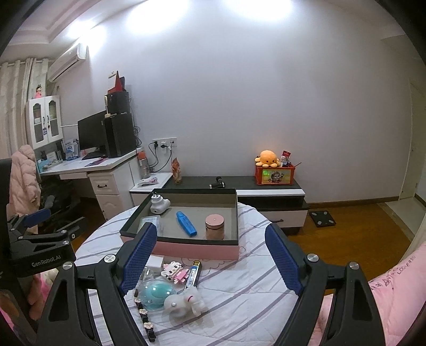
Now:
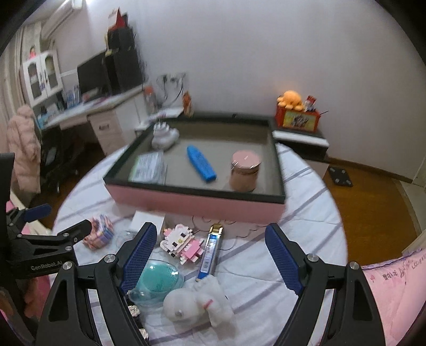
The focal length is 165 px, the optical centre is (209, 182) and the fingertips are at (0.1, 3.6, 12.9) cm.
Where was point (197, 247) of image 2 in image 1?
[184, 273]
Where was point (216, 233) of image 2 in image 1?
[196, 265]
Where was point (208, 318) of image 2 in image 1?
[191, 309]
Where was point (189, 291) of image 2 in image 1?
[180, 295]
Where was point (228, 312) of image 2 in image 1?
[202, 303]
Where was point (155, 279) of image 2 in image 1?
[158, 291]
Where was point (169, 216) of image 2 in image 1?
[166, 258]
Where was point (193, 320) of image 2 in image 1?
[183, 312]
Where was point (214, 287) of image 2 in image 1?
[194, 291]
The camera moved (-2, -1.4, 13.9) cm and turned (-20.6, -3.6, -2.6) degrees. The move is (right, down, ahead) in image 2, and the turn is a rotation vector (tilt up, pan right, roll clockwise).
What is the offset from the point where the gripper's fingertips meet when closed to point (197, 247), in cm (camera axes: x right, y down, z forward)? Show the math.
Match in image 1: (184, 273)
Lens distortion: too large to triangulate
Depth by eye: about 18.7 cm
Right of the camera: about -1.5 cm
Down from the camera: about 7.9 cm
Offset = (right, down, depth) - fingertips = (-1.5, 7.9, 18.7) - (0.1, 3.6, 12.9) = (-1.6, 4.3, 5.8) cm
If I closed now, would that point be between the fingertips? no
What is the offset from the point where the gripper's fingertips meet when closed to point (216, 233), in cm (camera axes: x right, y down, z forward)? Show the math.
Match in image 1: (196, 265)
Lens distortion: too large to triangulate
Depth by eye: about 19.8 cm
Right of the camera: about 0.8 cm
Down from the camera: about 6.3 cm
Offset = (right, down, depth) - fingertips = (0.8, 6.3, 19.8) - (0.1, 3.6, 12.9) = (0.7, 2.7, 6.9) cm
If I closed now, would that point be between the fingertips? no
